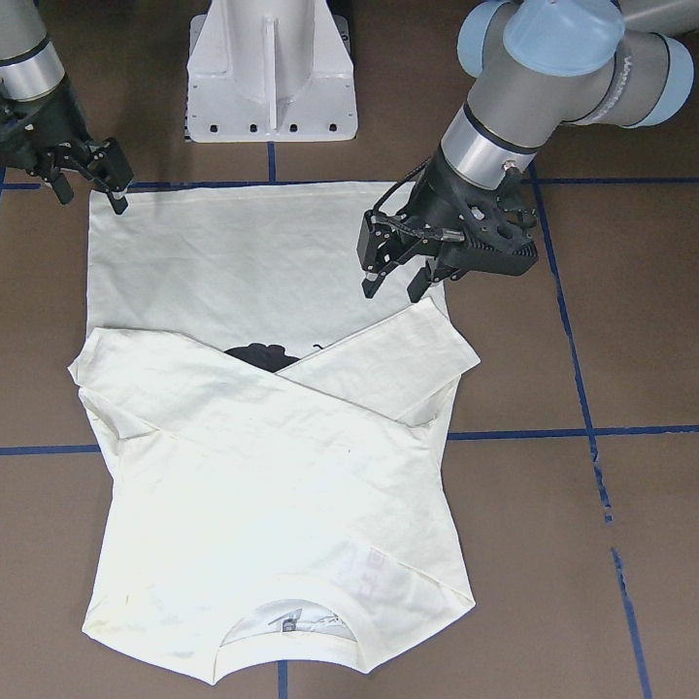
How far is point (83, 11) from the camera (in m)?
1.13
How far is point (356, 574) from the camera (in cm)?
77.1
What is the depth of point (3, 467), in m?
0.81
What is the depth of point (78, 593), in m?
0.75
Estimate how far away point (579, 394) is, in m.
0.88
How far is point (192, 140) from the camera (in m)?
1.02
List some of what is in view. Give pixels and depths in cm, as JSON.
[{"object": "cream long-sleeve cat shirt", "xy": [269, 463], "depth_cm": 81.6}]
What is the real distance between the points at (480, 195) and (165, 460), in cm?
48.2
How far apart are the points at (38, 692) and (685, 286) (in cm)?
97.1
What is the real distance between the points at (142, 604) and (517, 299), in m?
0.62
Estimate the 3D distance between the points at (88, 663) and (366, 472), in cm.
37.3
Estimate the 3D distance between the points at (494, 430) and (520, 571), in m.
0.17
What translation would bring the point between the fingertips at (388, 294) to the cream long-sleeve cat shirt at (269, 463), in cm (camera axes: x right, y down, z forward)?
-13.7, 19.8, 8.8
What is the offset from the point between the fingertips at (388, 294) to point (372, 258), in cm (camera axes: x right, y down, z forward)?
-2.3, -2.9, -7.1
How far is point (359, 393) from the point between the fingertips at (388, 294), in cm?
18.1
